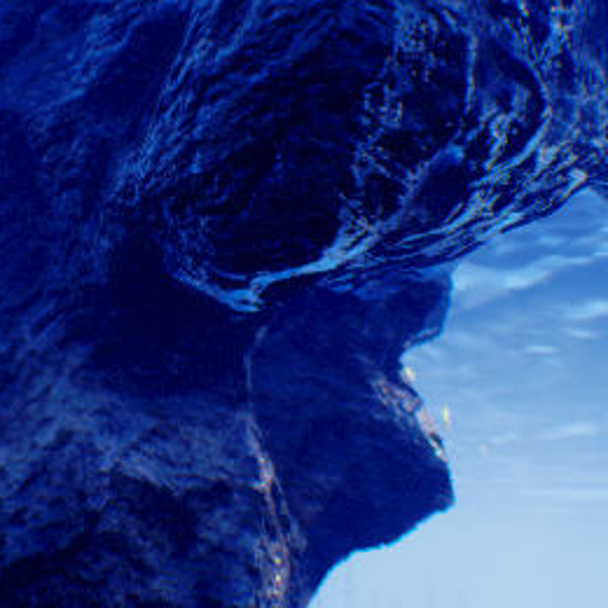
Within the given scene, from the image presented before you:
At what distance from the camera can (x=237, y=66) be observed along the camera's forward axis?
3303mm

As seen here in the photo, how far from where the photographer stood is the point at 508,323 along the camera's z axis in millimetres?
18693

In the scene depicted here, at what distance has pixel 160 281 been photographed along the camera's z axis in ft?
12.7

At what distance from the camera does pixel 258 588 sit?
401 cm

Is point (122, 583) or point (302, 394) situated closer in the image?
point (122, 583)

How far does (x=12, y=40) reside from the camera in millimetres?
4573

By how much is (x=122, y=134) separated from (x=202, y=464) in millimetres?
1860

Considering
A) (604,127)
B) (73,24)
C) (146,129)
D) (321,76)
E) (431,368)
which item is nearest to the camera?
(321,76)

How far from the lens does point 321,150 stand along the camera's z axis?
3231 millimetres

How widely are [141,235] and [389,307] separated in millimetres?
2396

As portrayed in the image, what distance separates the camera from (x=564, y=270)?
1563cm

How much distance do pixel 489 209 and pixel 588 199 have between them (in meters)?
8.99

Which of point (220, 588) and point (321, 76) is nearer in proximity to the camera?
point (321, 76)

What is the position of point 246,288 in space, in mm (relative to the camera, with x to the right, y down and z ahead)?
(-301, -86, 3729)

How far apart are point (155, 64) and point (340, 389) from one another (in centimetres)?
268

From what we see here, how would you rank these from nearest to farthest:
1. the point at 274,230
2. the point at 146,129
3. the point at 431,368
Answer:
the point at 274,230 < the point at 146,129 < the point at 431,368

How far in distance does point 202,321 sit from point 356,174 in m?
1.39

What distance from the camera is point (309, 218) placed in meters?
3.37

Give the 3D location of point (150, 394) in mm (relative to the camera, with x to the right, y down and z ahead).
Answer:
(-876, 496, 4203)

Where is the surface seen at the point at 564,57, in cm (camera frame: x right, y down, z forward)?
(146, -146, 463)

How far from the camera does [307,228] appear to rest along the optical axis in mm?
3405

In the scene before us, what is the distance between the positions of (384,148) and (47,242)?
2.24 m

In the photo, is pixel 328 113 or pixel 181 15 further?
pixel 181 15
